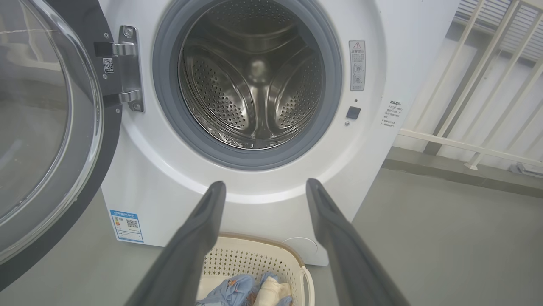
Give me the range from the camera to the machine @ column 148, row 179. Give it in millimetres. 427 mm
The basket @ column 253, row 242 is further than the hinge @ column 129, row 68 by how much (millimetres)? 178 mm
Compare the depth of the drum @ column 254, row 84 and pixel column 200, row 141. Which is farther? the drum @ column 254, row 84
What's the distance from my viewpoint to pixel column 233, row 295 (millimetres)? 404 mm
